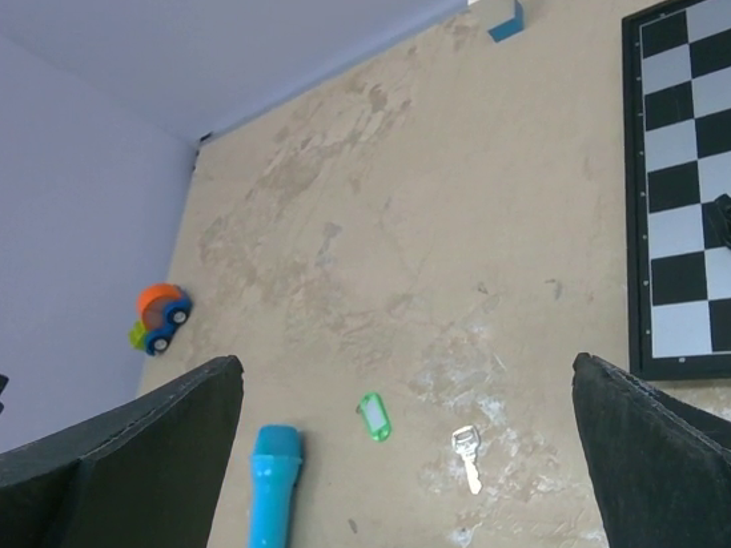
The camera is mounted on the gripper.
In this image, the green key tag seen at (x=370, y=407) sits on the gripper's left.
